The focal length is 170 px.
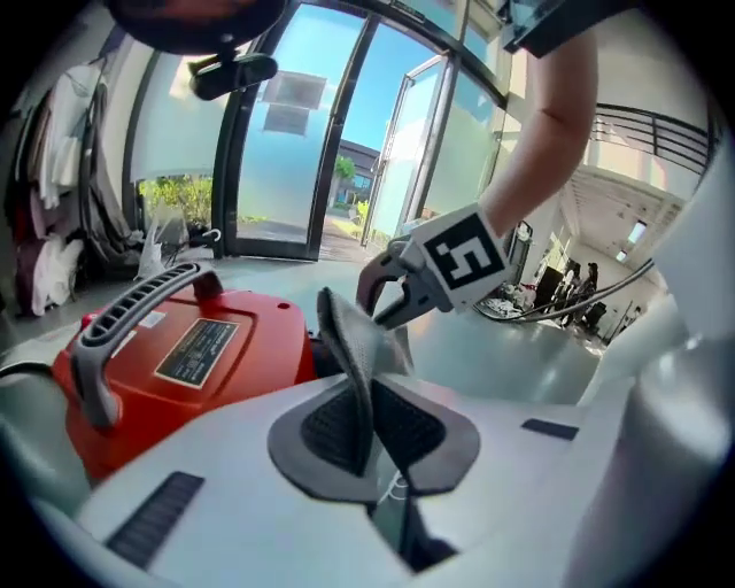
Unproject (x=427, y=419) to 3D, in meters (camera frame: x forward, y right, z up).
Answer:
(0.062, 0.026, -0.055)

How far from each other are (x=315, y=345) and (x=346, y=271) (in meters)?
1.314

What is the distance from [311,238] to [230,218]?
2.105 ft

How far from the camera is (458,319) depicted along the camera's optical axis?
1.176 m

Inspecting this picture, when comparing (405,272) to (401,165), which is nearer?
(405,272)

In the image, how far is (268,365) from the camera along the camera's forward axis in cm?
8.8

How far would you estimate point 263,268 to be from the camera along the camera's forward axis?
111.9 cm

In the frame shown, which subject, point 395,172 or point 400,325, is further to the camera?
point 395,172

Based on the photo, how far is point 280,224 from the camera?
1211 millimetres

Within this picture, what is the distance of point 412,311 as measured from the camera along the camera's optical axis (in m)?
0.205

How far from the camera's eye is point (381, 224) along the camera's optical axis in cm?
187.2

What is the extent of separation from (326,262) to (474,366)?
135.5 centimetres

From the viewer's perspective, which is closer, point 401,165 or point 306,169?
point 306,169

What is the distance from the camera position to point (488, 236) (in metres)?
0.112

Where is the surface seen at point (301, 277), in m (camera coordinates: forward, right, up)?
(1.151, -0.450, 0.099)

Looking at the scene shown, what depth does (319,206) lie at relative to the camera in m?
1.201

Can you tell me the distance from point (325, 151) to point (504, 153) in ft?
6.562
